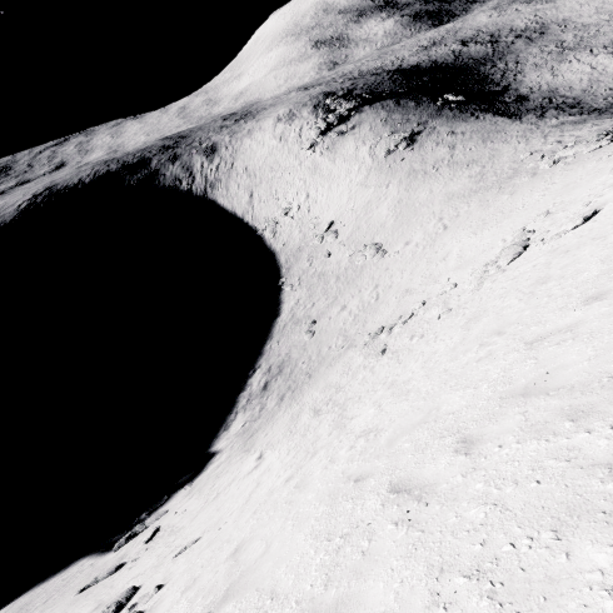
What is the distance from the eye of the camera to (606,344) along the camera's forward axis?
5285 mm

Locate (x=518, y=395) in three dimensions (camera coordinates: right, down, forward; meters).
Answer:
(3.05, 1.30, 5.72)

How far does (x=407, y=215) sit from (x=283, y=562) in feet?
124

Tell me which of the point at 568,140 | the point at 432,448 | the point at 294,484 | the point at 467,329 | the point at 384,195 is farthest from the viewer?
the point at 384,195

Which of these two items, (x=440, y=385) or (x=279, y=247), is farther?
(x=279, y=247)

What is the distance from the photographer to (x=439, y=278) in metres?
25.6

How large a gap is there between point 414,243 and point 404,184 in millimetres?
12753

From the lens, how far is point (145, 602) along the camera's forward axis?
9035 mm

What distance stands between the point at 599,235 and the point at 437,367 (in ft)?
18.7

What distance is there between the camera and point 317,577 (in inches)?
189

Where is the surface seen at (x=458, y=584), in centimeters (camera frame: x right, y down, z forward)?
(120, 219, 302)

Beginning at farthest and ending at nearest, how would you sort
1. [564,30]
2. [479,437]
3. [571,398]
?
[564,30]
[479,437]
[571,398]

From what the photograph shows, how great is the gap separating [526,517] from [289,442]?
15.6 m

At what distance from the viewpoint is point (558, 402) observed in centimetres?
470

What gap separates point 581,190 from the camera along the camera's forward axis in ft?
63.9

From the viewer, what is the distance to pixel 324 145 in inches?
2238

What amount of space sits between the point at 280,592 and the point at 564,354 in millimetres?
5274

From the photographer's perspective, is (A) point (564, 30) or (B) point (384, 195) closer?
(B) point (384, 195)

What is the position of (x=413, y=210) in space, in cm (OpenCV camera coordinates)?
(1045, -924, 3994)

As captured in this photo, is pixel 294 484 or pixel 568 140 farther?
pixel 568 140

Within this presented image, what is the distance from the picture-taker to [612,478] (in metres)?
2.98

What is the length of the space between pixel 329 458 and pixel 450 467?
20.3 feet

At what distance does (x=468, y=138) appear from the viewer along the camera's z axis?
44616 mm
